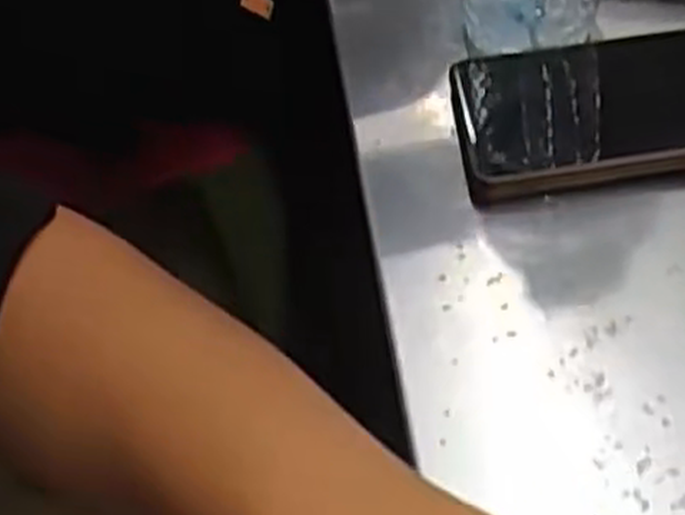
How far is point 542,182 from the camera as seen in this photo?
38.8 centimetres

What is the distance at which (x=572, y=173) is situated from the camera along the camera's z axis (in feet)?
1.263

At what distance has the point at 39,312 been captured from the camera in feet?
1.040

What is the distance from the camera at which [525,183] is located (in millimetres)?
388

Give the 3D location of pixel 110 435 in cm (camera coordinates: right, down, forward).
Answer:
(-6.3, 4.9, 29.2)

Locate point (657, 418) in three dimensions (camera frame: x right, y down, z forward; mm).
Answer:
(104, 53, 323)

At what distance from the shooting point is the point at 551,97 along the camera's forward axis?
463 millimetres

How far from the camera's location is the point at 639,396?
1.075 feet

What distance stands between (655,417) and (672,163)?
0.111m

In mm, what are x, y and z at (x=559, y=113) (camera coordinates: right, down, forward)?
(109, -72, 486)

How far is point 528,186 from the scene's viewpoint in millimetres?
389

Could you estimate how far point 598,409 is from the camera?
1.082ft

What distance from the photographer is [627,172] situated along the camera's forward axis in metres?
0.385
